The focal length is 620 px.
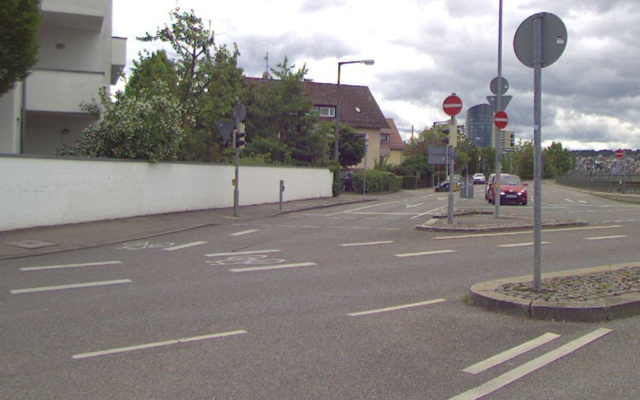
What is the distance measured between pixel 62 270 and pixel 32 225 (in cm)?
546

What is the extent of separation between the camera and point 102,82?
17.6 m

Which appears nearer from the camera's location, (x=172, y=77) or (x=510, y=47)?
(x=510, y=47)

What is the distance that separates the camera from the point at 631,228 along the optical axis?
15.4m

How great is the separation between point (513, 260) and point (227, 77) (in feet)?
49.7

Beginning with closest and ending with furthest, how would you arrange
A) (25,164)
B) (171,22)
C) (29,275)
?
(29,275), (25,164), (171,22)

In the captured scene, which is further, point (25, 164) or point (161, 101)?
point (161, 101)

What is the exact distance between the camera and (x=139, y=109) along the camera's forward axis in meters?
17.6

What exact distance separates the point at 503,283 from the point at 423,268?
215 cm

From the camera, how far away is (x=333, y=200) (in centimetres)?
2917

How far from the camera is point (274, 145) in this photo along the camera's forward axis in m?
33.1

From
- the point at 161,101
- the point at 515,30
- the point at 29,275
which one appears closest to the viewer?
the point at 515,30

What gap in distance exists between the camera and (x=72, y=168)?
1510cm

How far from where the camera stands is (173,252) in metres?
10.7

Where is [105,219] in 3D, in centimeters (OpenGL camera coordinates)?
(-535, -46, -1531)

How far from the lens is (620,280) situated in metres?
7.21

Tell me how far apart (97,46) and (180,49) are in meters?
2.80

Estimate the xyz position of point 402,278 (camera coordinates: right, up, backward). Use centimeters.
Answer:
(109, -99, -827)

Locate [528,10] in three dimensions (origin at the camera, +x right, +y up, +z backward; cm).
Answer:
(231, 202, -678)

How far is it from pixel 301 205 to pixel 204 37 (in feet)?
25.1

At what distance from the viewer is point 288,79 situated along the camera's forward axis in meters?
34.7

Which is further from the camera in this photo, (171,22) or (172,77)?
(172,77)

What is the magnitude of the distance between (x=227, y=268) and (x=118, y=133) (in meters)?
9.80
